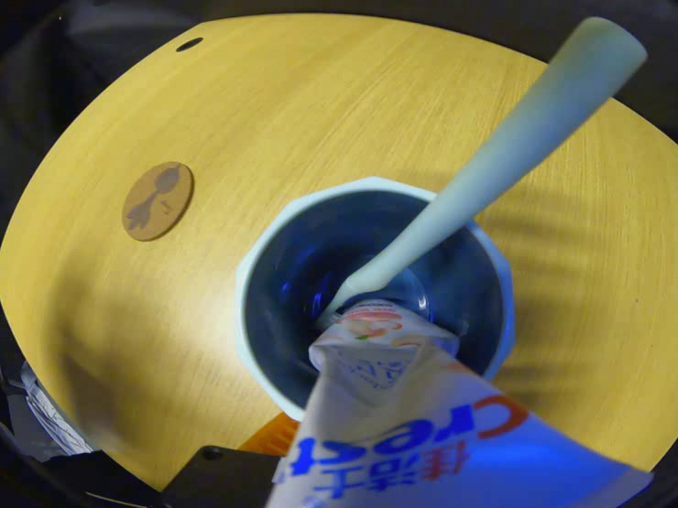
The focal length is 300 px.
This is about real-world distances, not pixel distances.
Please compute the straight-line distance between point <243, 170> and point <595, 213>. About 318 mm.
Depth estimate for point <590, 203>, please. Looks like 190 mm.
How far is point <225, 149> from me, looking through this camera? Roughly 244 mm from the viewpoint.
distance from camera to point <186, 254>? Depth: 217 mm.
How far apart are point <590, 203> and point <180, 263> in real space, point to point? Estimated: 364 mm.
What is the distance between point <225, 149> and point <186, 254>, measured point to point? About 114 mm, straight-line.
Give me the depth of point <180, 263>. Estimated at 215 mm.
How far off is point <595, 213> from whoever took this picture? Around 187 mm.
